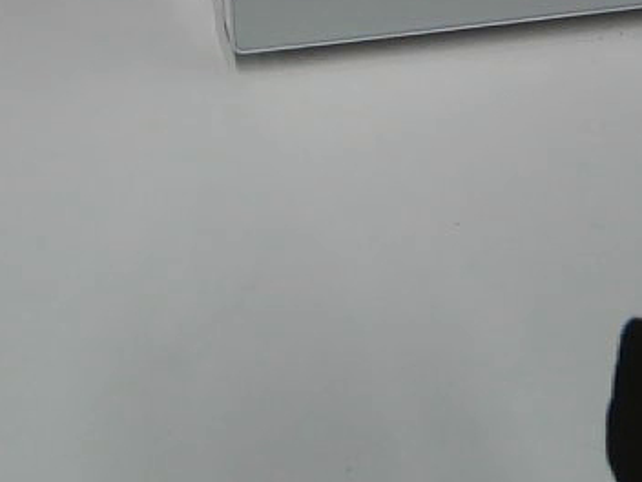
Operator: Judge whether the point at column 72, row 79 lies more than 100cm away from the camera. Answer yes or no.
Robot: no
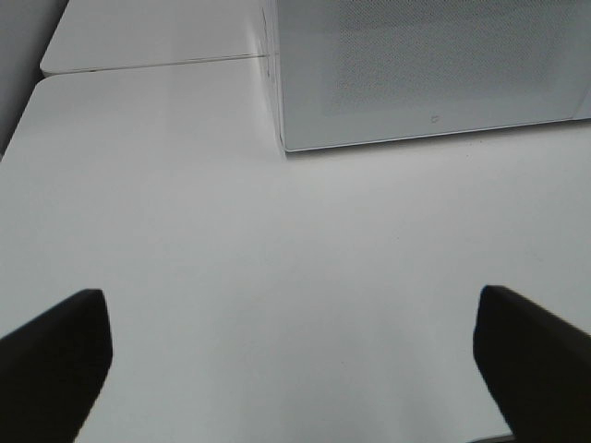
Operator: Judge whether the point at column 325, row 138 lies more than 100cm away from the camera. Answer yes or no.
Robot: no
